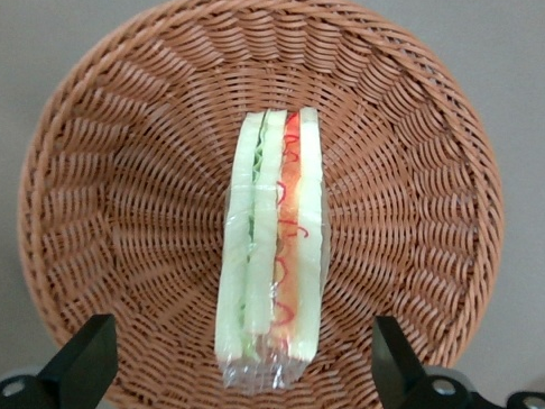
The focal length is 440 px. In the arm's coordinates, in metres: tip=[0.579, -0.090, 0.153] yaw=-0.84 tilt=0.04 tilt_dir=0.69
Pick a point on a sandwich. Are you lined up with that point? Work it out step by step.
Sandwich: at (275, 244)
Going straight down, the gripper lands at: (253, 283)
Offset right in the image: about 0.011 m
Offset up in the image: about 0.015 m
Image right, in the arm's axes = (cos(yaw), sin(yaw)) = (cos(-0.84), sin(-0.84)) = (0.667, -0.745)
Image up, in the arm's axes = (-sin(yaw), cos(yaw)) = (0.745, 0.667)
Move = offset right * image right + offset up * image up = 0.011 * (0.667, -0.745) + 0.015 * (0.745, 0.667) = (0.019, 0.002) m
Target = tip + move = (0.579, -0.090) + (0.019, 0.002) = (0.598, -0.088) m
Distance to move = sqrt(0.019^2 + 0.002^2) = 0.019 m
Lined up (within 0.02 m)? 0.019 < 0.02, so yes
